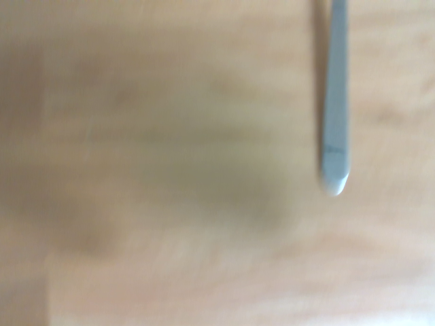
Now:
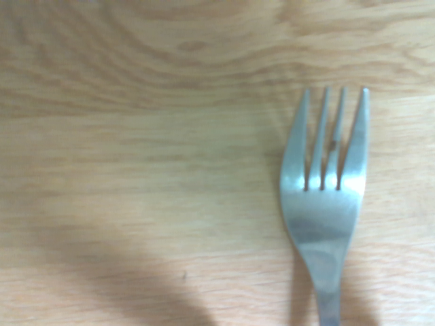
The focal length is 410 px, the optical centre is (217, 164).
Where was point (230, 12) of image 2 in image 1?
out of view
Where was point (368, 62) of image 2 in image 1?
out of view
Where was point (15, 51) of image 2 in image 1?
out of view
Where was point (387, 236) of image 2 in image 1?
out of view
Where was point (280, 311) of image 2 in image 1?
out of view
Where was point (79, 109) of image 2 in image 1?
out of view
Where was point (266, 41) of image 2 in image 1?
out of view
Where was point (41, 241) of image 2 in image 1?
out of view
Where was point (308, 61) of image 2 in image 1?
out of view
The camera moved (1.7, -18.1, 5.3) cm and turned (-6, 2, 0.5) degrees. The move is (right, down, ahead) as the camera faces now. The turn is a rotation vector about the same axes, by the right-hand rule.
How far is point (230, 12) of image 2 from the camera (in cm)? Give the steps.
In image 1: out of view, so can't triangulate
Estimated depth ≈ 13.6 cm
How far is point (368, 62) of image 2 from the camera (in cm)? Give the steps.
In image 1: out of view, so can't triangulate
Estimated depth ≈ 13.9 cm
